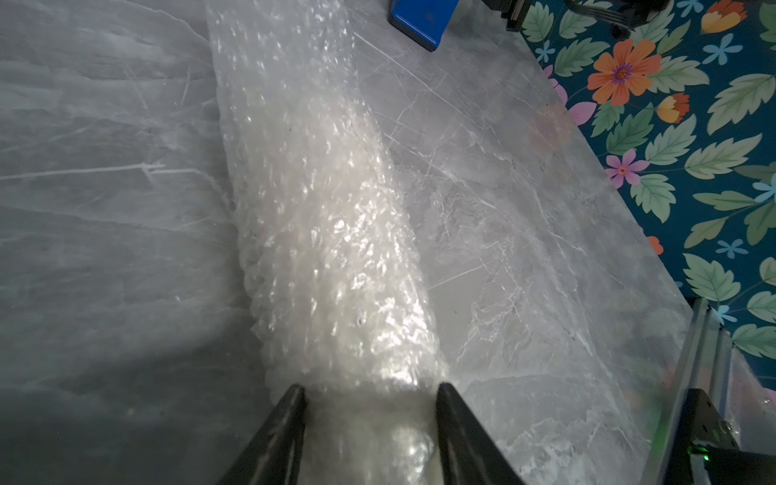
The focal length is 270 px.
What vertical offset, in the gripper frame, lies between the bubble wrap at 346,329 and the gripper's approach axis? Around 2.1 cm up, I think.
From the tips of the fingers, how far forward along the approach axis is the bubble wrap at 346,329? Still 0.9 cm.
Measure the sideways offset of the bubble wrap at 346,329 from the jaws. Best guess: 1.1 cm to the left.
